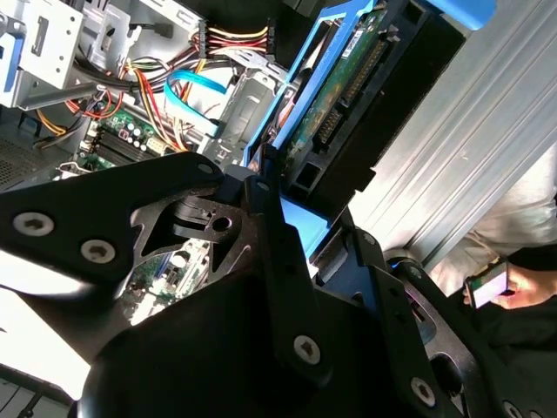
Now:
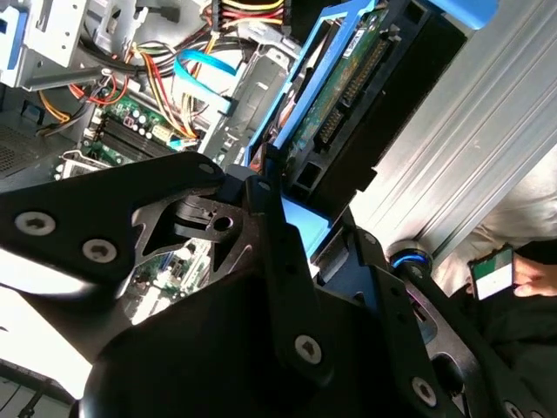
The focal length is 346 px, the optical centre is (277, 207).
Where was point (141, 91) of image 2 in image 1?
[136, 104]
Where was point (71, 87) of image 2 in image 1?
[67, 102]
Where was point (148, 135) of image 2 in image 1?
[143, 147]
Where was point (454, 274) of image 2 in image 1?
[447, 280]
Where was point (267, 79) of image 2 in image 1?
[258, 94]
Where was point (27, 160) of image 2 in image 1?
[24, 173]
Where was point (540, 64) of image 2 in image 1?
[525, 79]
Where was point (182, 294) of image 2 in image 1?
[177, 300]
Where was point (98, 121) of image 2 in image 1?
[94, 134]
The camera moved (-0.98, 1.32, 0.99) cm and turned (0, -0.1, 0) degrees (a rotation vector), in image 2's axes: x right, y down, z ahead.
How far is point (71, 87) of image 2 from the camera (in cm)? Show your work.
Same point in image 1: (67, 102)
Lens distortion: small
Without the rotation = (67, 102) rotated by (0, 0.1, 0) degrees = (68, 102)
Shift in y = 102 − 87 = 15 px
Pixels from centre = 102 − 207 = -105 px
Depth = (focal length × move down − pixels from centre × move ahead) ÷ shift = (346 × 1.32 − (-105) × 0.99) ÷ 15 = (456.72 − (-103.95)) ÷ 15 = 560.67 ÷ 15 = 37.4 cm
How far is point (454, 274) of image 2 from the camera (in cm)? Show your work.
Same point in image 1: (447, 280)
Lens distortion: small
Without the rotation = (447, 280) rotated by (0, 0.1, 0) degrees = (448, 280)
Shift in x = 448 − 454 = -6 px, too small to triangulate
Depth ≈ 73.8 cm
